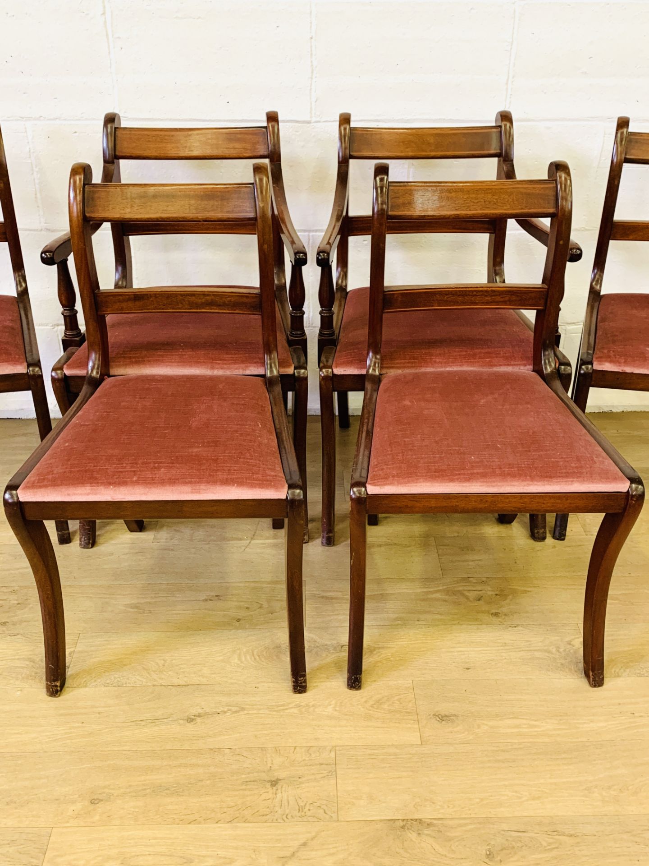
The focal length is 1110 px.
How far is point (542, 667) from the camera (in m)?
2.041
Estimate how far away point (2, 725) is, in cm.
192.8
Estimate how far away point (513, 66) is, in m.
2.553
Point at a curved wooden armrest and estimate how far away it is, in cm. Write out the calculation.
Position in the image: (285, 218)
Opposite edges: (271, 163), (299, 267)
Size in the image = sqrt((299 - 271)^2 + (267 - 163)^2) = 108 px
Physical size ≈ 22.6 cm
Depth = focal length * physical size / size in the image = 1110 * 22.6 / 108 = 232.3 cm
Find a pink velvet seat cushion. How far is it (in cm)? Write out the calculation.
Position in the image: (163, 443)
Opposite edges: (23, 481), (272, 430)
Size in the image = sqrt((272 - 23)^2 + (481 - 430)^2) = 254 px
Physical size ≈ 43.3 cm
Depth = focal length * physical size / size in the image = 1110 * 43.3 / 254 = 189.2 cm
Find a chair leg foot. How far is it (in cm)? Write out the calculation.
Position in the image: (295, 595)
Opposite edges: (292, 498), (299, 693)
Size in the image = sqrt((299 - 292)^2 + (693 - 498)^2) = 195 px
Physical size ≈ 33.9 cm
Depth = focal length * physical size / size in the image = 1110 * 33.9 / 195 = 193.0 cm
